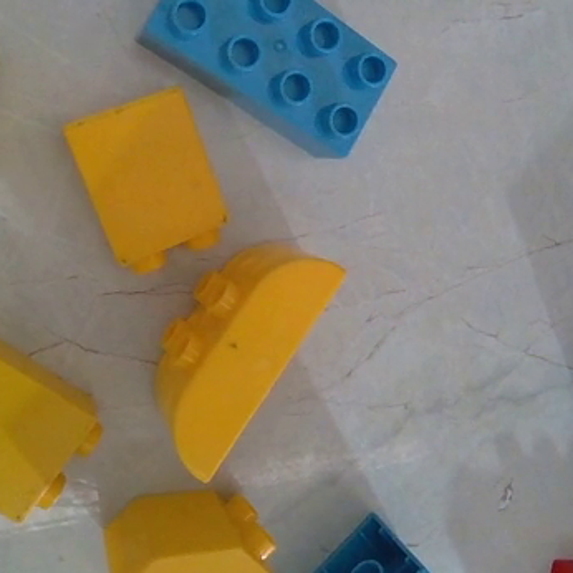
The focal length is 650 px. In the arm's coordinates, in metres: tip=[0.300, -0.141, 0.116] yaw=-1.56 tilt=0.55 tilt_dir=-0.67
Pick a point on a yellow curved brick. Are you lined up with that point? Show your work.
Yellow curved brick: at (237, 350)
Spot straight below the gripper: (173, 340)
Error right in the picture ≈ 0.014 m
Error up in the picture ≈ -0.001 m
Picture right, in the arm's axes = (cos(yaw), sin(yaw)) = (cos(-1.56), sin(-1.56)) = (0.011, -1.000)
Picture up, in the arm's axes = (-sin(yaw), cos(yaw)) = (1.000, 0.011)
Move = error right × picture right + error up × picture up = 0.014 × (0.011, -1.000) + (-0.001) × (1.000, 0.011) = (-0.001, -0.014) m
Target = tip + move = (0.300, -0.141) + (-0.001, -0.014) = (0.299, -0.155) m
Distance to move = √((-0.001)² + (-0.014)²) = 0.014 m
Lined up (within 0.02 m)? 0.014 < 0.02, so yes
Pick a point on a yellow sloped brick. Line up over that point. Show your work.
Yellow sloped brick: at (146, 173)
Spot straight below the gripper: (173, 340)
Error right in the picture ≈ -0.006 m
Error up in the picture ≈ 0.042 m
Picture right, in the arm's axes = (cos(yaw), sin(yaw)) = (cos(-1.56), sin(-1.56)) = (0.011, -1.000)
Picture up, in the arm's axes = (-sin(yaw), cos(yaw)) = (1.000, 0.011)
Move = error right × picture right + error up × picture up = -0.006 × (0.011, -1.000) + 0.042 × (1.000, 0.011) = (0.042, 0.006) m
Target = tip + move = (0.300, -0.141) + (0.042, 0.006) = (0.342, -0.135) m
Distance to move = √(0.042² + 0.006²) = 0.042 m
Already lined up (within 0.02 m)? 0.042 ≥ 0.02, so no
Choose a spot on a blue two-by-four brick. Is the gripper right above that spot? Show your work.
Blue two-by-four brick: at (267, 62)
Spot straight below the gripper: (173, 340)
Error right in the picture ≈ 0.026 m
Error up in the picture ≈ 0.071 m
Picture right, in the arm's axes = (cos(yaw), sin(yaw)) = (cos(-1.56), sin(-1.56)) = (0.011, -1.000)
Picture up, in the arm's axes = (-sin(yaw), cos(yaw)) = (1.000, 0.011)
Move = error right × picture right + error up × picture up = 0.026 × (0.011, -1.000) + 0.071 × (1.000, 0.011) = (0.071, -0.025) m
Target = tip + move = (0.300, -0.141) + (0.071, -0.025) = (0.371, -0.166) m
Distance to move = √(0.071² + (-0.025)²) = 0.075 m
Lined up (within 0.02 m)? 0.075 ≥ 0.02, so no
